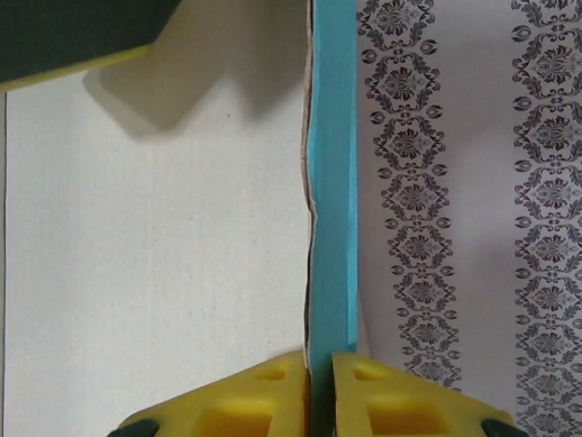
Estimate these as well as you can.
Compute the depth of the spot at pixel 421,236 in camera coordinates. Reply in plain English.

The spot at pixel 421,236 is at a depth of 47.5 cm.

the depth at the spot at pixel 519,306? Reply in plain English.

From the viewpoint of this photo, the spot at pixel 519,306 is 46.6 cm away.

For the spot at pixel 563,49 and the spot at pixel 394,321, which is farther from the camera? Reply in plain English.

Between the spot at pixel 563,49 and the spot at pixel 394,321, the object deeper in the scene is the spot at pixel 394,321.

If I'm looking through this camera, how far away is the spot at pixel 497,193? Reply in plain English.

The camera sees the spot at pixel 497,193 at a depth of 42.2 cm.

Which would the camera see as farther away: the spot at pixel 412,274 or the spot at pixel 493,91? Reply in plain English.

Seen from the camera, of the spot at pixel 412,274 and the spot at pixel 493,91 the further one is the spot at pixel 412,274.

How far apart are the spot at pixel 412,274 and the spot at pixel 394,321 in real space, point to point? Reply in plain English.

The segment joining the spot at pixel 412,274 and the spot at pixel 394,321 has a length of 7.5 cm.

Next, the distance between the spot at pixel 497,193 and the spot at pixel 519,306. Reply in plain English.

The segment joining the spot at pixel 497,193 and the spot at pixel 519,306 has a length of 13.5 cm.

